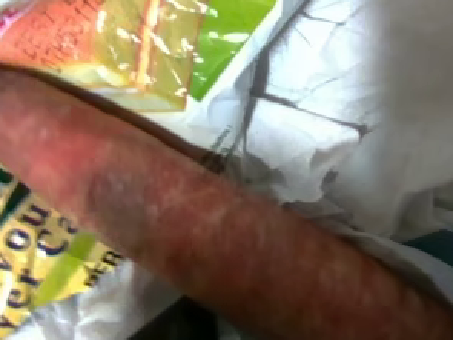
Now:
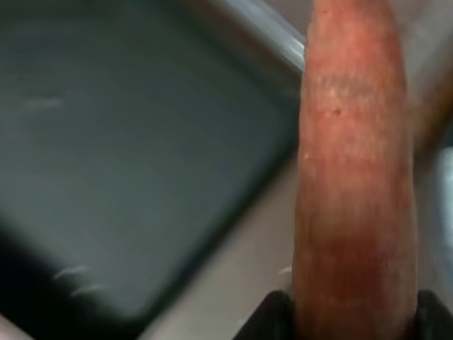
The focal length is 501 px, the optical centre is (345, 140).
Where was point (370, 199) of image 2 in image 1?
moved
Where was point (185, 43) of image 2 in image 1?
out of view
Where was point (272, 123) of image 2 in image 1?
out of view
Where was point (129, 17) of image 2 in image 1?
out of view
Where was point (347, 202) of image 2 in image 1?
moved
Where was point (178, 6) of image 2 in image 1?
out of view
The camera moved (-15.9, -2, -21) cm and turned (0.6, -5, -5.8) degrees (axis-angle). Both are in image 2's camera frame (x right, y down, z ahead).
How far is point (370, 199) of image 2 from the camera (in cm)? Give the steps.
Same point in image 1: it moved, so can't triangulate
Depth by eye ≈ 7.9 cm
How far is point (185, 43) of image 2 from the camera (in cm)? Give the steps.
Same point in image 1: out of view, so can't triangulate
Depth by eye ≈ 29.8 cm
